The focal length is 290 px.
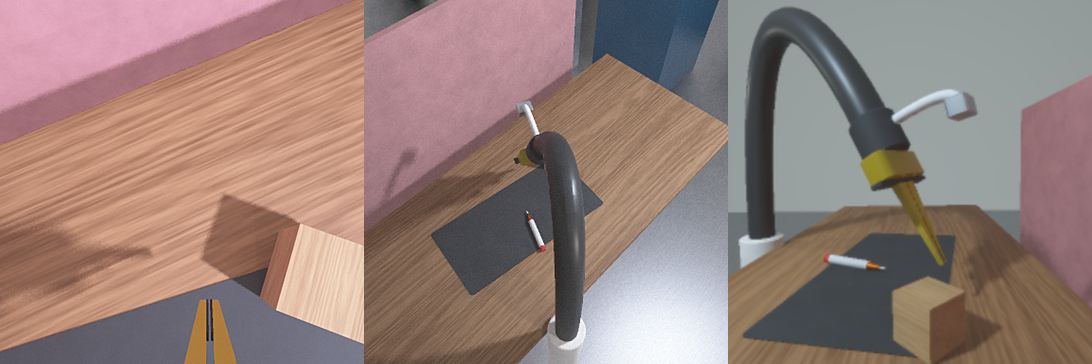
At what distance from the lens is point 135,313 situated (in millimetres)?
221

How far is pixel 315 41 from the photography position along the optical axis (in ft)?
0.875

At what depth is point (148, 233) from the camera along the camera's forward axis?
0.236m

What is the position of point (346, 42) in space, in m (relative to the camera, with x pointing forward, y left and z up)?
(0.264, -0.156, 0.131)

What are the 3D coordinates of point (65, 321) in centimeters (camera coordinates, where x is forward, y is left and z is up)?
(22.5, 8.7, -10.5)

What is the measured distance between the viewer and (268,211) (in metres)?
0.232

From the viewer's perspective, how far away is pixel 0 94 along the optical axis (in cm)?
45.0

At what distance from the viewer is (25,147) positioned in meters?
0.263

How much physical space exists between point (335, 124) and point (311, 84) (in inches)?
1.70

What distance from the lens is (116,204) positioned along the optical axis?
0.244 meters

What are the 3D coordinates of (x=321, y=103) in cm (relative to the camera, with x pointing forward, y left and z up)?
(25.1, -12.5, 7.0)

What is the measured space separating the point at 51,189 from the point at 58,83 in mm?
288

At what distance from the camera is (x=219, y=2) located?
447 mm

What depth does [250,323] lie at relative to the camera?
8.35 inches

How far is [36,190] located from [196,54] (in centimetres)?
40.5

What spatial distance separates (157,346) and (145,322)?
0.062ft

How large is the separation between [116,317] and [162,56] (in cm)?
43.0
